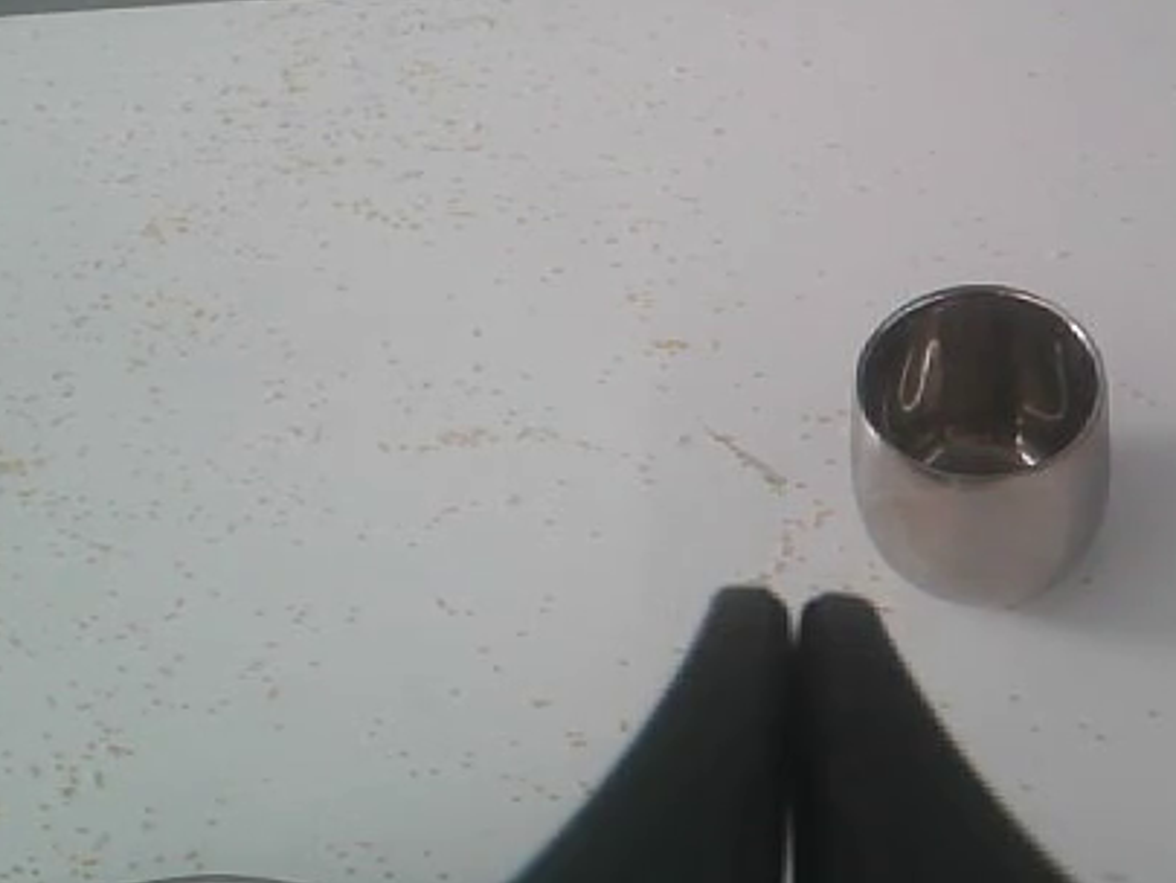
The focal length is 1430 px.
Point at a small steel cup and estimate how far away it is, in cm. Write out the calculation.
Pixel: (980, 381)
Opposite edges: (980, 286), (980, 602)
Size in the image = 602 − 286 = 316 px
Real size ≈ 9.5 cm
Distance = focal length × real size / size in the image = 1430 × 9.5 / 316 = 43.0 cm
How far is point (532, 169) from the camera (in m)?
0.60
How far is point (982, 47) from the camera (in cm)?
61.5
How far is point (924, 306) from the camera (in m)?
0.43
